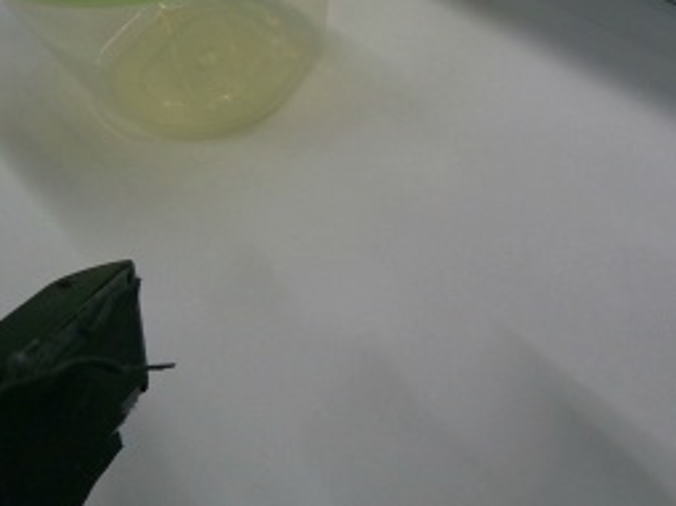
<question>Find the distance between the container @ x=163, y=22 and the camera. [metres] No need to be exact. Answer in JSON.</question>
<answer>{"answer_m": 0.21}</answer>
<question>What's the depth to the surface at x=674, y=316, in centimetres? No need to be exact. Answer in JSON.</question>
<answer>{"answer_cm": 13}</answer>
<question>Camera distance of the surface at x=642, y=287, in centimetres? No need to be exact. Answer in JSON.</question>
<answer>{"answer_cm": 14}</answer>
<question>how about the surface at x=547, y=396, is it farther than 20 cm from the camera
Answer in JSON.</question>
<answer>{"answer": false}</answer>
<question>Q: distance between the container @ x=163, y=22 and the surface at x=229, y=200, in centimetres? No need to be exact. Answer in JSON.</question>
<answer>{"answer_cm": 9}</answer>
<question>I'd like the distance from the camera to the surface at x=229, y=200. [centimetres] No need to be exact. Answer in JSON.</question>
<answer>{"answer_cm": 16}</answer>
